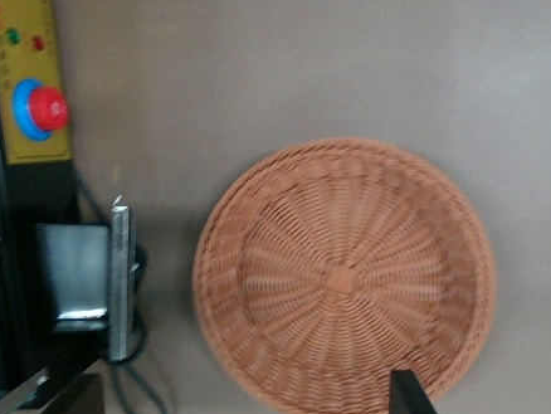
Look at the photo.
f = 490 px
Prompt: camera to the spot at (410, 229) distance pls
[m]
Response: 0.492

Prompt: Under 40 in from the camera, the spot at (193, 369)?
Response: Yes

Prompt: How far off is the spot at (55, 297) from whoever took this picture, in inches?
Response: 19.9

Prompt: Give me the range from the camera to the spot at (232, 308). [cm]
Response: 52.0

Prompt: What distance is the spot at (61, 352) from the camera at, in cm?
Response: 49.4

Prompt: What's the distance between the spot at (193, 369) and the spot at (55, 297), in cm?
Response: 17.2

